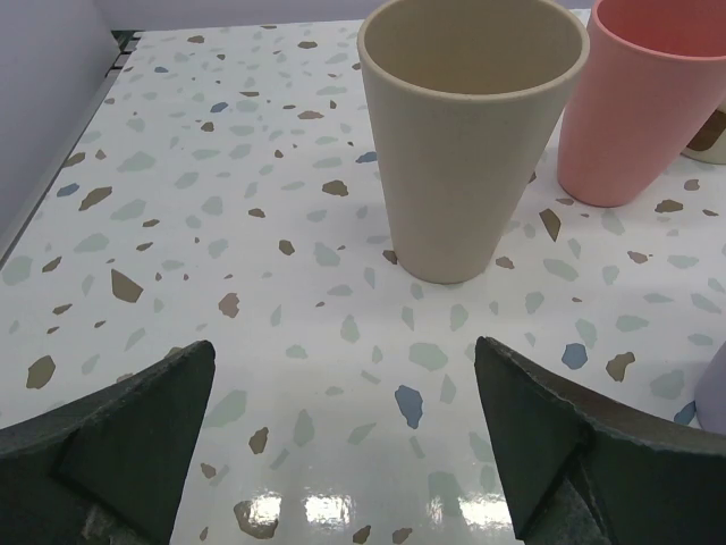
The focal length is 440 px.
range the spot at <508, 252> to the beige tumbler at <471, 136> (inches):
5
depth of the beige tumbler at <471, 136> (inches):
6
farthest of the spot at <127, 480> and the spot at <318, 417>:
spot at <318, 417>
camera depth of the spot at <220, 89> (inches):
15
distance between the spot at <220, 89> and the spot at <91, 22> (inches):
8
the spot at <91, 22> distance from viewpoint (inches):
18
